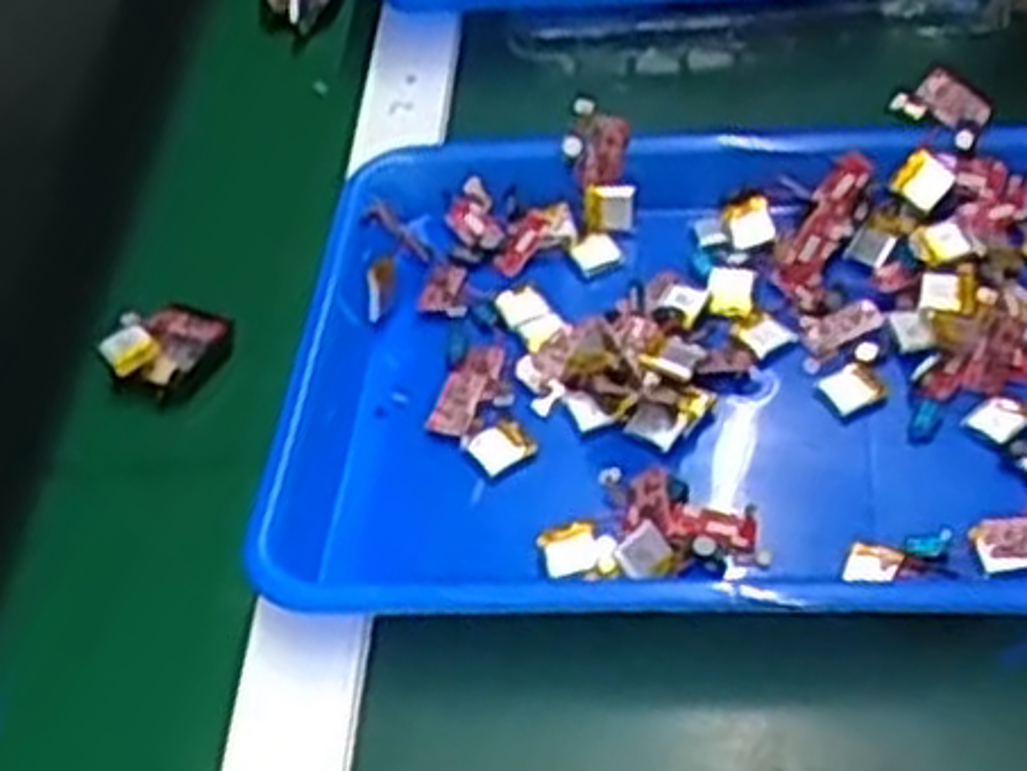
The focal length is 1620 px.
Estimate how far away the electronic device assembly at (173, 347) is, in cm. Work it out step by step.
Edge pixels: (97, 348), (231, 348)
True span ≈ 5.4 cm
Apparent span = 231 − 97 = 134 px
Distance from the camera = focal length × true span / apparent span = 1620 × 5.4 / 134 = 65.3 cm
